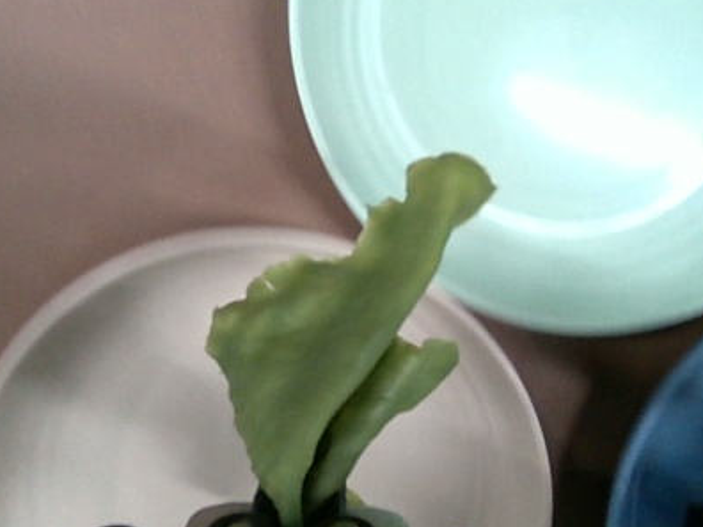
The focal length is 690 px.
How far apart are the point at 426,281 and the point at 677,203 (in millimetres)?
141

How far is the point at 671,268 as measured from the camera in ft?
0.751

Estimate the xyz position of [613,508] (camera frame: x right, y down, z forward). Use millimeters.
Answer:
(90, 84, 238)

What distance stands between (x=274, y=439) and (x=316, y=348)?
0.062 ft

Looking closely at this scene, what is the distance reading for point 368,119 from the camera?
221 mm

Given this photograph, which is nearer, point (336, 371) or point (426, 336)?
point (336, 371)

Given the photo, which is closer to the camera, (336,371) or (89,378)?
(336,371)

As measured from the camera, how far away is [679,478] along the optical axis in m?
0.250

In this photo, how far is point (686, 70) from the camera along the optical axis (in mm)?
228

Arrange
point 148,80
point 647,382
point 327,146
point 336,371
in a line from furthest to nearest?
1. point 647,382
2. point 148,80
3. point 327,146
4. point 336,371

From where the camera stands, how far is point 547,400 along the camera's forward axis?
10.15 inches

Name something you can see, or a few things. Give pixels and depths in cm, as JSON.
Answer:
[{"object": "green lettuce", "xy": [311, 339], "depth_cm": 12.9}, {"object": "beige plate", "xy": [80, 412], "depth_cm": 24.0}]

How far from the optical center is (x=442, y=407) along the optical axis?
245 mm

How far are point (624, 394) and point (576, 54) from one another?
0.127 metres

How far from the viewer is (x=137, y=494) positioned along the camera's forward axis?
24.9cm

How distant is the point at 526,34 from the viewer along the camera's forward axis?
22.5cm

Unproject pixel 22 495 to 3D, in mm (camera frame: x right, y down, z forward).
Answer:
(-114, 80, 238)
